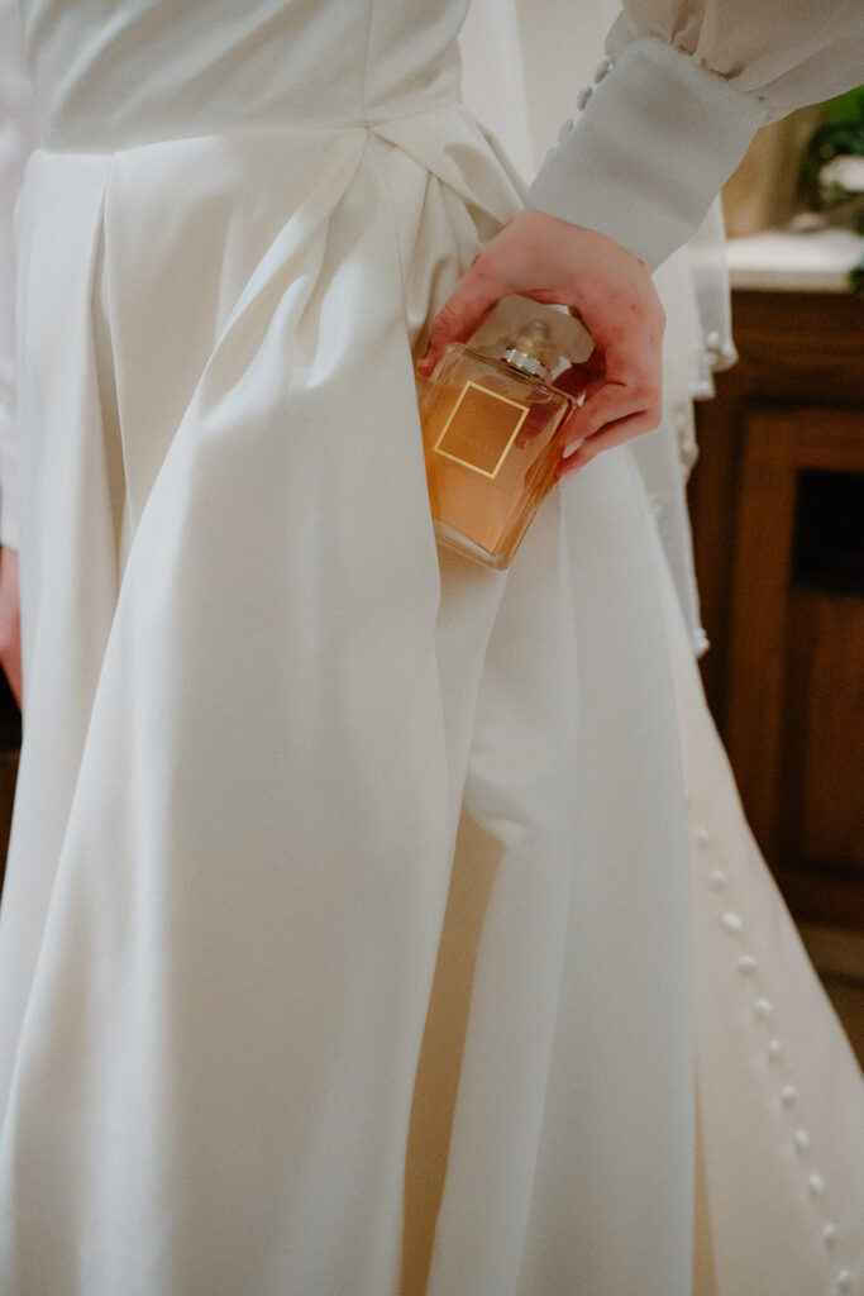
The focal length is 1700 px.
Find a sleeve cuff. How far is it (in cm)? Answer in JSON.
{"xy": [649, 152], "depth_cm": 68.3}
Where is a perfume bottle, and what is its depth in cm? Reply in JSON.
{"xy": [491, 443], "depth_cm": 67.0}
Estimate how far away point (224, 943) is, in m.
0.648
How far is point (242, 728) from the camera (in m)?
0.645
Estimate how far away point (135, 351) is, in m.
0.680
